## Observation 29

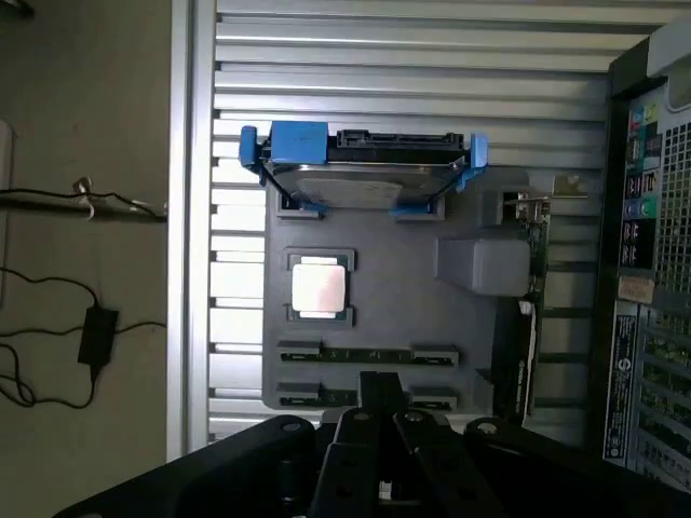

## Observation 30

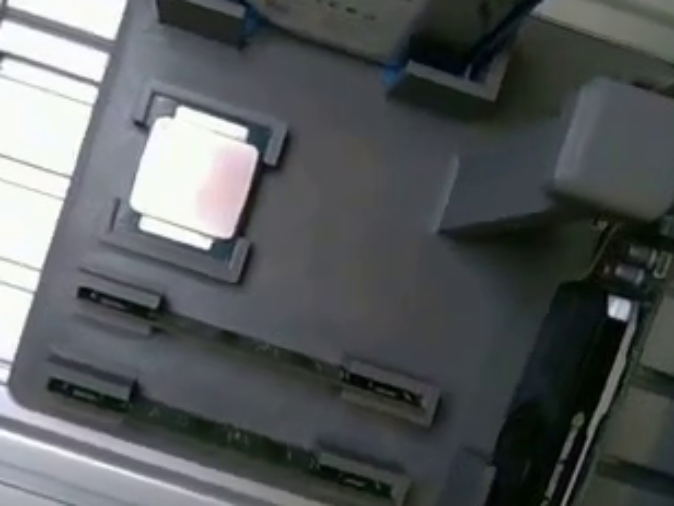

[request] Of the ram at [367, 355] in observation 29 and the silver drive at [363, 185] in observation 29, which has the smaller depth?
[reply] silver drive
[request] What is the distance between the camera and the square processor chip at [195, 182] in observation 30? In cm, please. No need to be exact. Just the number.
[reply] 32
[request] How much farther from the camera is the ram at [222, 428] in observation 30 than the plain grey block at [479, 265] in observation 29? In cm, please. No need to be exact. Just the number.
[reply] 12
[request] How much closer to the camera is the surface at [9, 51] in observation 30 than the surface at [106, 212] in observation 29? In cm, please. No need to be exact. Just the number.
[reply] 23
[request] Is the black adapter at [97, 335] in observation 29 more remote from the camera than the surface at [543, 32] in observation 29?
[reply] yes
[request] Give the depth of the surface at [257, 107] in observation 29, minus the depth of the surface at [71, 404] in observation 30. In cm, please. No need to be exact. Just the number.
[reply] 5
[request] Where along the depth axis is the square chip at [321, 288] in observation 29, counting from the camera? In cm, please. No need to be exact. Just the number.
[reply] 34
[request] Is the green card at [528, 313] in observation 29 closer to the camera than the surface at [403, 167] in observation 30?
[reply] yes
